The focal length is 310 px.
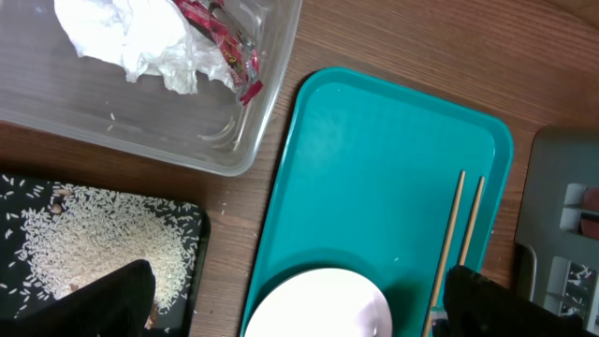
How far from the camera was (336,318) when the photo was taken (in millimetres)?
383

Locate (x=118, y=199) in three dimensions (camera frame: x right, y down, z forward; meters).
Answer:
(-0.186, 0.031, 0.309)

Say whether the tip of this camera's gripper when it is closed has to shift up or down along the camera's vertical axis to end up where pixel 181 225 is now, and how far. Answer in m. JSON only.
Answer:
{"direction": "down", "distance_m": 0.026}

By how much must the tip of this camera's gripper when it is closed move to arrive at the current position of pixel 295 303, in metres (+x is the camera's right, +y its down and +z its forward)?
(-0.005, 0.128, 0.270)

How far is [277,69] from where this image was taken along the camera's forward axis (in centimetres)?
23.6

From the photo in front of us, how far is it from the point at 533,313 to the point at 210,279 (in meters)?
0.334

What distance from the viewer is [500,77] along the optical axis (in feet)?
1.333

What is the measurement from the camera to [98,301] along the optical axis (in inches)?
2.75

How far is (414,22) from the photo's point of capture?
14.51 inches

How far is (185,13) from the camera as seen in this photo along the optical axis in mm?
278

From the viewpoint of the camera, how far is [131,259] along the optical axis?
0.318m

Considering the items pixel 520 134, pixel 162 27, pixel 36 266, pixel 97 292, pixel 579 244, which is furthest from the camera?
pixel 520 134

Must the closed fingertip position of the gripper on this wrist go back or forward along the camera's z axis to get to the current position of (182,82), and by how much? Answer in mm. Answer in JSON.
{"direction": "forward", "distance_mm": 199}

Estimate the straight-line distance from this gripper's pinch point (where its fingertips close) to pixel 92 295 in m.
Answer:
0.054

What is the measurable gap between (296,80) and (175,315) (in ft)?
0.966

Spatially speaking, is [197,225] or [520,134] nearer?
[197,225]

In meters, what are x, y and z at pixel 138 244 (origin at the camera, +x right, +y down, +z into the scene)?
(-0.170, 0.079, 0.318)

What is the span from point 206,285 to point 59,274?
0.145 metres

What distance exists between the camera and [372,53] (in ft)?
1.185

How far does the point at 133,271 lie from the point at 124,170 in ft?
0.882

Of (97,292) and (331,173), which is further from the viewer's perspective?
(331,173)

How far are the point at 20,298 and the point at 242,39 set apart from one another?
33.2 centimetres

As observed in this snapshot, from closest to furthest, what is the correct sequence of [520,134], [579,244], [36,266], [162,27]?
1. [162,27]
2. [36,266]
3. [579,244]
4. [520,134]

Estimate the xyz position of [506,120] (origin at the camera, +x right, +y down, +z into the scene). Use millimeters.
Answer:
(285, -68, 416)

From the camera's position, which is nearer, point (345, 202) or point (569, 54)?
point (345, 202)

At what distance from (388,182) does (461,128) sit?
12.4 centimetres

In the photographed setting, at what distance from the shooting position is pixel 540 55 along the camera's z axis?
41.7cm
